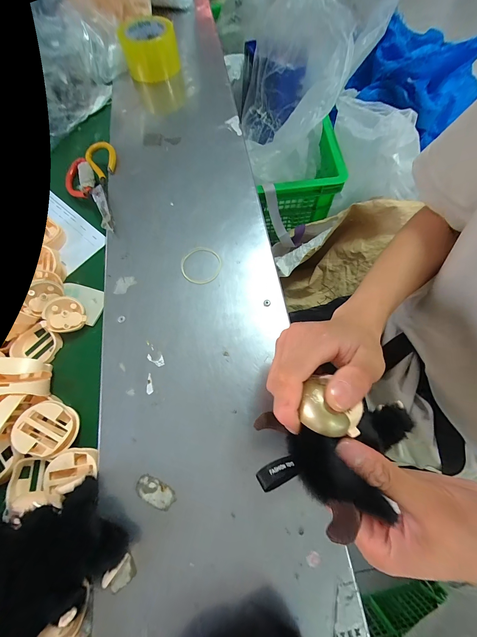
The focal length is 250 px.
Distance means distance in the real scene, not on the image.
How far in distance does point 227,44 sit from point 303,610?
1369 millimetres

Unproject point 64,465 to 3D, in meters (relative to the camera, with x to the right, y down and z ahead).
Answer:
(-0.184, 0.155, 0.268)

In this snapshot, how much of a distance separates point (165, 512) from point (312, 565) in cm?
14.7

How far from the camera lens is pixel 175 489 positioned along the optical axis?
0.857ft

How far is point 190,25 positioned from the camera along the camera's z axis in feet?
1.974

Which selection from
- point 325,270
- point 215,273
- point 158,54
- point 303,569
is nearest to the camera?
point 303,569

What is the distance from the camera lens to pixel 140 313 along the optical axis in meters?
0.333

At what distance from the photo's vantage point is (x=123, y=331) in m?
0.327

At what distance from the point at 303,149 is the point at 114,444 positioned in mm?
654

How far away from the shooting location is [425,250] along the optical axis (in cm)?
30.2

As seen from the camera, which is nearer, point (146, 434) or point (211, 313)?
point (146, 434)

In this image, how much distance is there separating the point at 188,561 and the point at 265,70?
39.00 inches

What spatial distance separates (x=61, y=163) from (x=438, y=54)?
1.245 m

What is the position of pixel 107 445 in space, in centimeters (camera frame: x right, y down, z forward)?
(-14.5, 14.1, 28.2)

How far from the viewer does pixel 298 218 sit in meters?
0.769

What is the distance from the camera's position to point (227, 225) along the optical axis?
14.86 inches

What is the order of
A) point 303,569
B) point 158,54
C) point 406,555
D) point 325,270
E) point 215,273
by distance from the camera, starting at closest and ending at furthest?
point 406,555, point 303,569, point 215,273, point 158,54, point 325,270

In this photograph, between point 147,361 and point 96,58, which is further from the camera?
point 96,58

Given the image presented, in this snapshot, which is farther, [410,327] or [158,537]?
[410,327]

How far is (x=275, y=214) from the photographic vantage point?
0.679 metres

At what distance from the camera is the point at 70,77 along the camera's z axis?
47.6cm

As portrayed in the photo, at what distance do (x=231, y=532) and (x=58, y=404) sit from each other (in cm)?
23.3

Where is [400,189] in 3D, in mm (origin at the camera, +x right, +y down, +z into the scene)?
(384, -304, 602)
